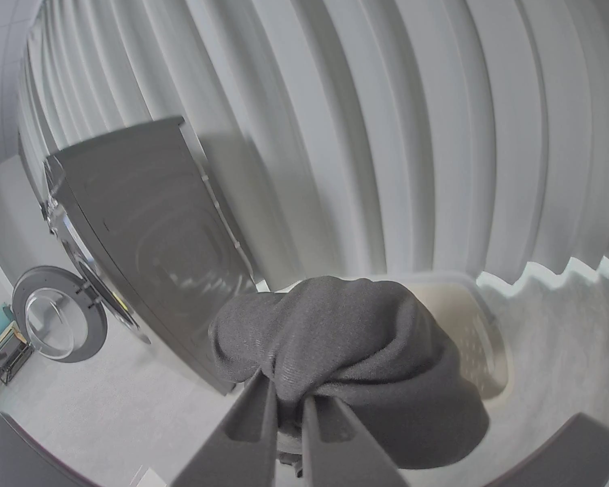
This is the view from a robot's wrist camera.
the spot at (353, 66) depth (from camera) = 48.1 centimetres
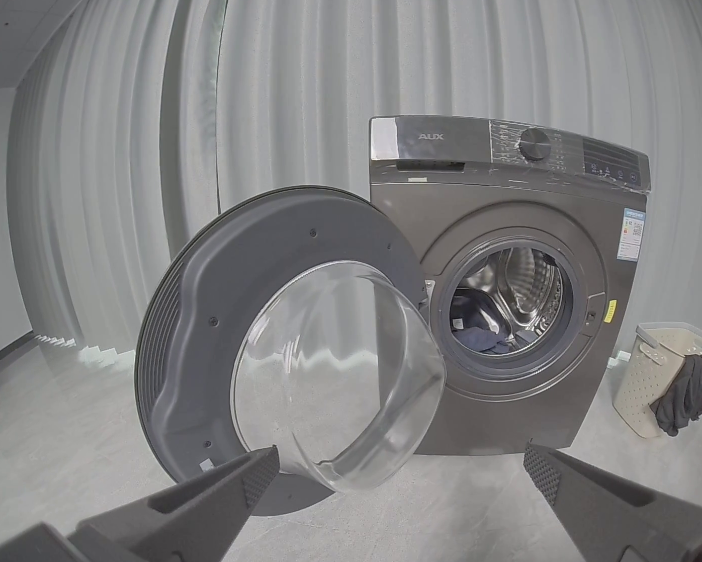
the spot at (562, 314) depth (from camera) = 48.5 centimetres
